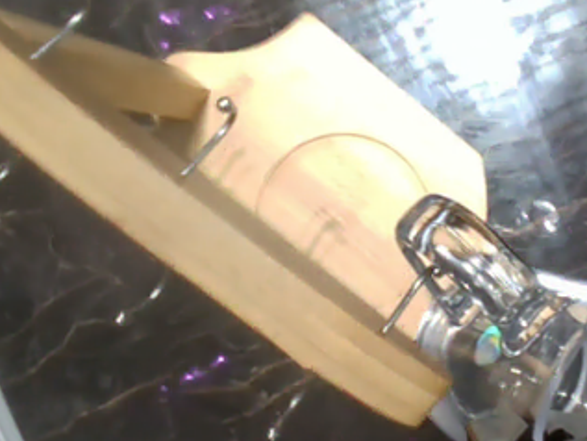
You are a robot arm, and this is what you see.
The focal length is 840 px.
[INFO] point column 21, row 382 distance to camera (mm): 505
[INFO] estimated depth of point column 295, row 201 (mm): 457
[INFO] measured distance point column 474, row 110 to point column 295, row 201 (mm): 108
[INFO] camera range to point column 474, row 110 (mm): 440
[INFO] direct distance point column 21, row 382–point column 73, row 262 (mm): 78
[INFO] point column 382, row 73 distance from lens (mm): 449
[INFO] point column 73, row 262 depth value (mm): 494
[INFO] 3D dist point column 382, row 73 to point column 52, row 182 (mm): 196
